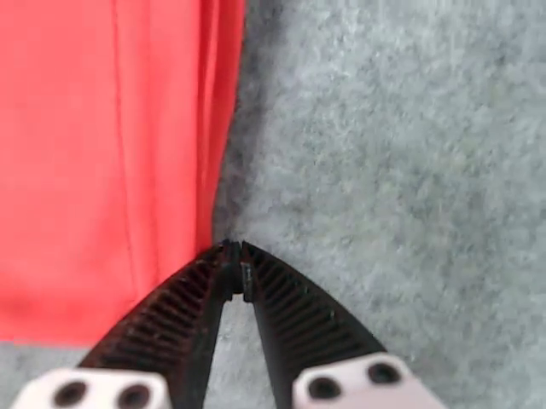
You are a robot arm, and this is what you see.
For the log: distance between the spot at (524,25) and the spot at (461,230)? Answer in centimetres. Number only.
6.5
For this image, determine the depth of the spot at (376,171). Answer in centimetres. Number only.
12.3
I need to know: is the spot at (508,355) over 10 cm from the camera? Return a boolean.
True
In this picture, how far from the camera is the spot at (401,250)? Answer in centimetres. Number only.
13.4
